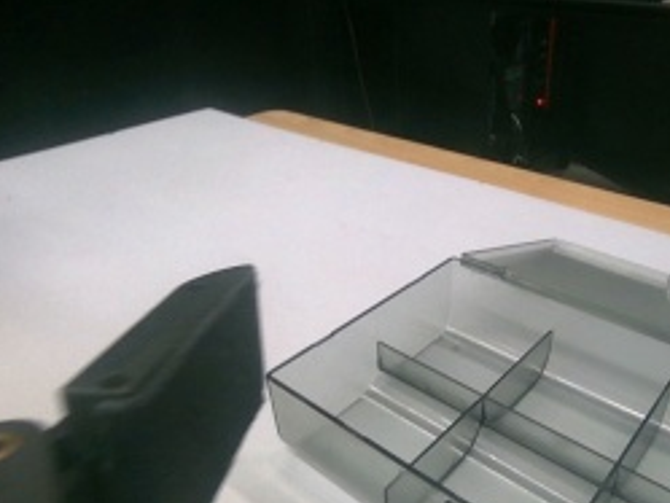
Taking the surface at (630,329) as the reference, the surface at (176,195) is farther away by 27.2 cm.
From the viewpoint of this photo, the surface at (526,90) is 202.8 cm away.
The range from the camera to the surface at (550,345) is 27.4 cm.
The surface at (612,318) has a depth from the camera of 25.5 cm.
